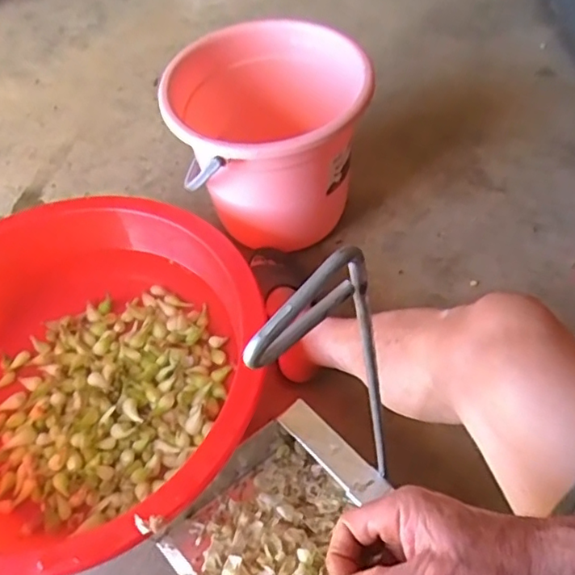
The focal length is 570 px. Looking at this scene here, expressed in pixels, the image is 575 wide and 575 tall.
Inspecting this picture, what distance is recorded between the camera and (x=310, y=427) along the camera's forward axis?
71.5 centimetres

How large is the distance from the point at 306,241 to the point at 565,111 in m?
0.624

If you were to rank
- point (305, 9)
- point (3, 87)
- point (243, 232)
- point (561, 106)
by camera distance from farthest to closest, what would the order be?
point (305, 9)
point (3, 87)
point (561, 106)
point (243, 232)

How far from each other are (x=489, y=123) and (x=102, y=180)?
32.19 inches

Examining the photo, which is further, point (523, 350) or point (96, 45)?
point (96, 45)

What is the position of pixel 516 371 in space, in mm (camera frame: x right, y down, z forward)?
(174, 64, 434)

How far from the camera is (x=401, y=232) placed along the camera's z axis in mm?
1040

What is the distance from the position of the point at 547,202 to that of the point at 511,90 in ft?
0.964

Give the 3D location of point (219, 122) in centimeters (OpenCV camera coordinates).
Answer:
(-13.2, -32.0, 110.7)

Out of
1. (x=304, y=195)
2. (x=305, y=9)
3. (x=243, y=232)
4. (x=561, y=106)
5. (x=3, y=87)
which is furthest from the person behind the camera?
(x=305, y=9)

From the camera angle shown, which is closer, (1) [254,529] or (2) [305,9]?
(1) [254,529]

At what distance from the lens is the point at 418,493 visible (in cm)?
34.9

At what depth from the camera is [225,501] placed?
77.6 cm

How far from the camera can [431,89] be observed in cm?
127.8

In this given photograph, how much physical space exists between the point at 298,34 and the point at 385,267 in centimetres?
41.8

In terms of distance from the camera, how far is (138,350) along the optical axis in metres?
0.881

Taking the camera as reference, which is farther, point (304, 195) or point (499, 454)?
point (304, 195)

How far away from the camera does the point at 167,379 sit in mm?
853

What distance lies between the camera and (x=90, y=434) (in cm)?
79.6

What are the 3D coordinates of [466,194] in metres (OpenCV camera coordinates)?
(0.344, -0.179, 1.096)

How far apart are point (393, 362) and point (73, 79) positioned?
1.238 m

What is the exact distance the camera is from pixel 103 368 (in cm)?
85.7

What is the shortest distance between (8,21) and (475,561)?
6.032ft
